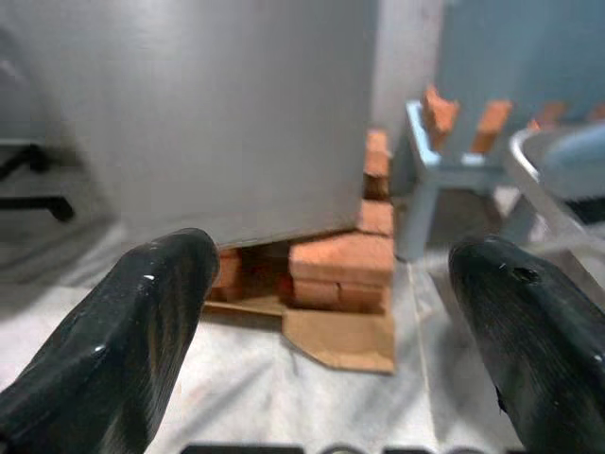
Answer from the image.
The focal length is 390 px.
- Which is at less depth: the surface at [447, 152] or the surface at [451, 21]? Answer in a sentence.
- Pretty sure it's the surface at [451, 21].
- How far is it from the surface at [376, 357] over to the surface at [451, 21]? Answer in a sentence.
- My estimate is 618 mm.
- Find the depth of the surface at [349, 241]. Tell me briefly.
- About 799 mm from the camera.
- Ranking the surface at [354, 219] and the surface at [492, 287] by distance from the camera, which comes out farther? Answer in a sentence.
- The surface at [354, 219] is farther.
